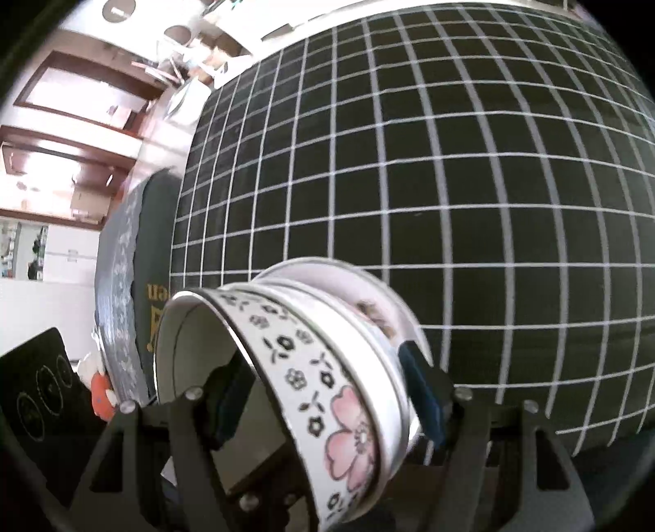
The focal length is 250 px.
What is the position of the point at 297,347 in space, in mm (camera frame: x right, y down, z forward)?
(-10, 22, 75)

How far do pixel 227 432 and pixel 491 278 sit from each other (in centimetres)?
19.3

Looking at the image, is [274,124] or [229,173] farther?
[229,173]

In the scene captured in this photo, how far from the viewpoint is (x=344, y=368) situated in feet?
0.27

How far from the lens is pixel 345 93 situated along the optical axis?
9.20 inches

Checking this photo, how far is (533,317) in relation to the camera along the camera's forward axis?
0.14 meters

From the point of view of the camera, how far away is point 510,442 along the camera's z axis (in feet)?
0.18

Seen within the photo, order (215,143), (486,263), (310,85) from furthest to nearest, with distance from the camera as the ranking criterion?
1. (215,143)
2. (310,85)
3. (486,263)

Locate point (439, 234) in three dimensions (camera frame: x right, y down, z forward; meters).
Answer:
(0.089, -0.035, 0.185)

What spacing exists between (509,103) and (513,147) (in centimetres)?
5.6

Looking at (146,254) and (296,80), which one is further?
(146,254)

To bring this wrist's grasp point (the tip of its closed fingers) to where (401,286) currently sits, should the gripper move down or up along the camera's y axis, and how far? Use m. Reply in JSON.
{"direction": "up", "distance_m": 0.030}

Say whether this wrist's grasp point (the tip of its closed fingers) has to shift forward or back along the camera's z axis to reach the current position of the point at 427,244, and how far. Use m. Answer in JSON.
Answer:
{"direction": "forward", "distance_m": 0.060}

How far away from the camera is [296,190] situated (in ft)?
0.83

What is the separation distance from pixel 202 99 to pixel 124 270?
1.27 metres

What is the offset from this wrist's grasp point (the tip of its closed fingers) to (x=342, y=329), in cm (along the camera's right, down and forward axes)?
(0.4, -1.7, -3.6)

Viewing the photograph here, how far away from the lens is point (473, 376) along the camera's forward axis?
162mm

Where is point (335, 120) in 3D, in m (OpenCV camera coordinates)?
(0.007, -0.173, 0.237)

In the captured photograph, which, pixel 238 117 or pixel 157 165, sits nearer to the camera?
pixel 238 117

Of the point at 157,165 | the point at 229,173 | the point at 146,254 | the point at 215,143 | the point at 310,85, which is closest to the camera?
the point at 310,85

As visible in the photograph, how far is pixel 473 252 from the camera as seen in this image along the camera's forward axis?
17.1 cm

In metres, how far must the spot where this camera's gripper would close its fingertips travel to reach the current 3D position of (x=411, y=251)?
0.11

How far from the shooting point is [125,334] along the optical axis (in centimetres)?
50.1

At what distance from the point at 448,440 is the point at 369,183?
0.21 metres

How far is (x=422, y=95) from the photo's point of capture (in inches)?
7.56

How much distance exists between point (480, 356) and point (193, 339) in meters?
0.20

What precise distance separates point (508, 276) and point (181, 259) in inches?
16.74
